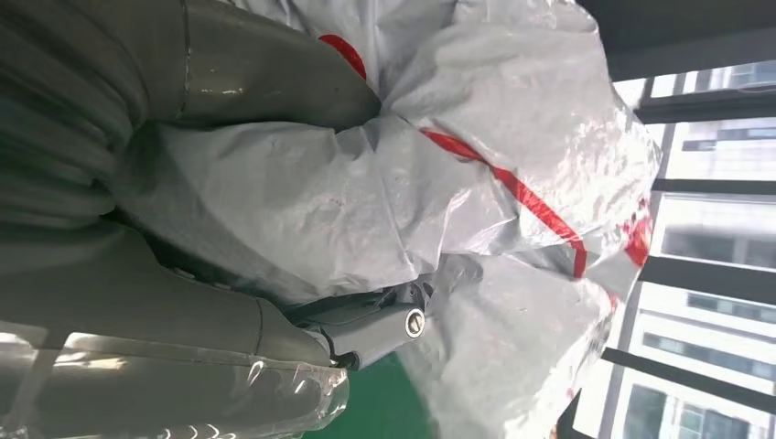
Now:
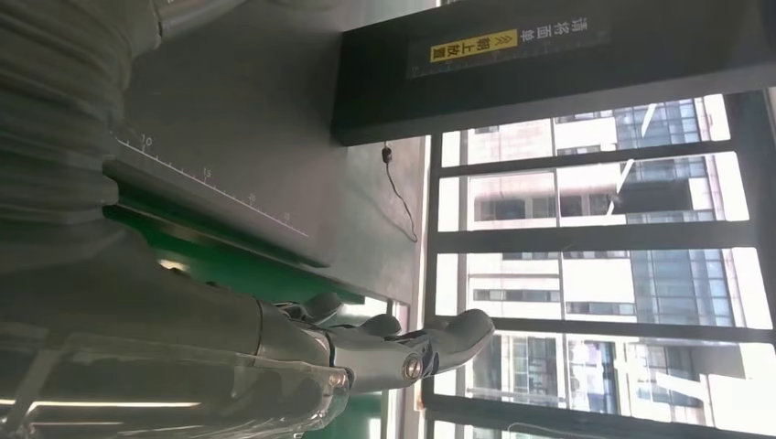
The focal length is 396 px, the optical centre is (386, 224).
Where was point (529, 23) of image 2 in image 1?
out of view
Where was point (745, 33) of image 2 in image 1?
out of view
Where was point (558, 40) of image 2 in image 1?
out of view
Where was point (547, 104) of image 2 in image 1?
out of view
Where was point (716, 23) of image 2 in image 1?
out of view
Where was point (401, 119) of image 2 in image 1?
[635, 52]
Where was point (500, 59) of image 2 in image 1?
out of view
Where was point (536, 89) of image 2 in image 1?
out of view
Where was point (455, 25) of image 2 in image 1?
out of view
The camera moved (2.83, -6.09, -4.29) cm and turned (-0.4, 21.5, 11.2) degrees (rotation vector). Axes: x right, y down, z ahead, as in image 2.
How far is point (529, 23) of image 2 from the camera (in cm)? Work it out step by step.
In image 1: out of view, so can't triangulate
Depth ≈ 38.7 cm
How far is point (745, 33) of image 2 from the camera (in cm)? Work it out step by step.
In image 1: out of view, so can't triangulate
Depth ≈ 31.2 cm
